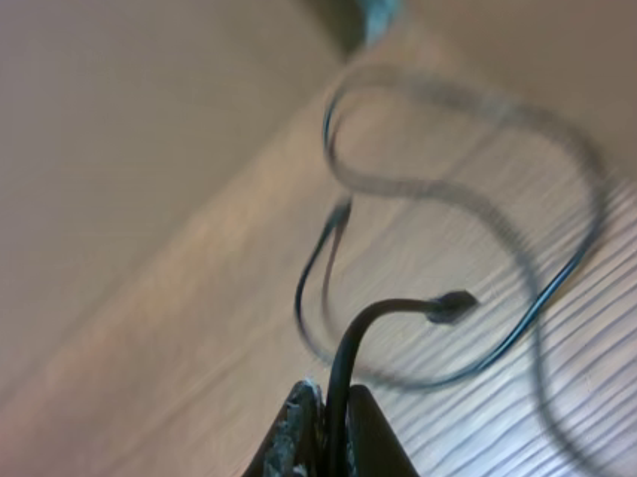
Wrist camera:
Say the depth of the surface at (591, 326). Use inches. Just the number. 10.7
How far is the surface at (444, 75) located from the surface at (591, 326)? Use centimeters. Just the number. 22.5
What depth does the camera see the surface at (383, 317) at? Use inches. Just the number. 13.7
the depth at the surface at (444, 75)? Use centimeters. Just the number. 38.8
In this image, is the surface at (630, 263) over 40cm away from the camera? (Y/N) N
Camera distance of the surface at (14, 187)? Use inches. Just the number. 15.9
